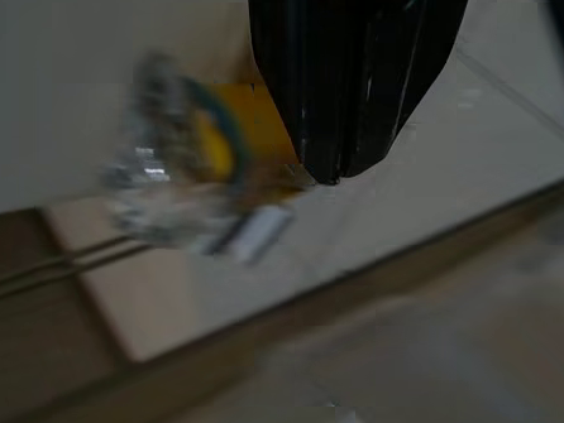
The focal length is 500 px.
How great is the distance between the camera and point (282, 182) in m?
0.82

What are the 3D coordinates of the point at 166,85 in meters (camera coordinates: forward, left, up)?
(0.739, 0.169, 0.184)

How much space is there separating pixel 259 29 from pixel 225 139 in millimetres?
679

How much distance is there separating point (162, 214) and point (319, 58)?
0.66 metres

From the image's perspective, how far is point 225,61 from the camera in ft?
2.80

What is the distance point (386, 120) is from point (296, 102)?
0.052 ft

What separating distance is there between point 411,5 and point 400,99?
0.01 meters

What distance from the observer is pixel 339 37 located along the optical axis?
0.07 metres

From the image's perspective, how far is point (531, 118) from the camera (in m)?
0.65

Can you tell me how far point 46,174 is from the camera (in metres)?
0.80

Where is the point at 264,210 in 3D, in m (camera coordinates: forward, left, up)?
(0.927, 0.031, 0.002)

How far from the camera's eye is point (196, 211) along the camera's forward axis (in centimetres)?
70.9

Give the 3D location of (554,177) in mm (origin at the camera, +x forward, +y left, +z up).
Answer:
(634, -354, 44)

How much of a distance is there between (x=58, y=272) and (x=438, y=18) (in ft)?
2.68

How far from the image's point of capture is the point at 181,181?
70.9 centimetres

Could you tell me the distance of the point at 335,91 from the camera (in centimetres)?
7.7

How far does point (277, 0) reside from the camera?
0.218 ft
